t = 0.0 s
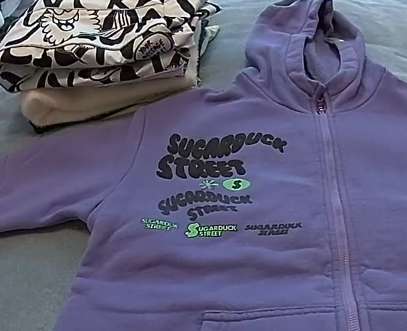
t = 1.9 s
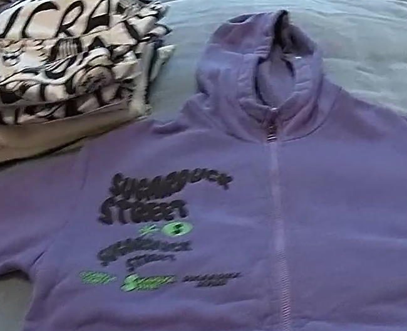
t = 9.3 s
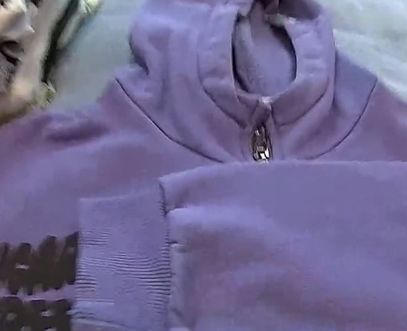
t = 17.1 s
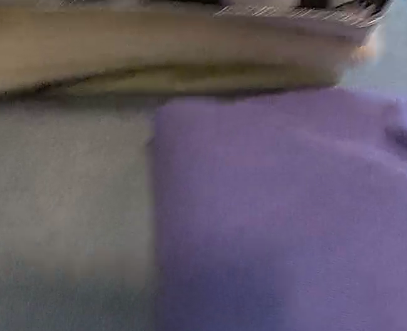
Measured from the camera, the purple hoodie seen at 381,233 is 130 mm away.
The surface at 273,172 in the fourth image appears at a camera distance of 142 mm.
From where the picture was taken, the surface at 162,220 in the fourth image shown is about 134 mm away.
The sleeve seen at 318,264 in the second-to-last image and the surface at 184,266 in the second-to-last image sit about 68 mm from each other.
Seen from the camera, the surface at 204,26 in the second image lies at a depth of 753 mm.
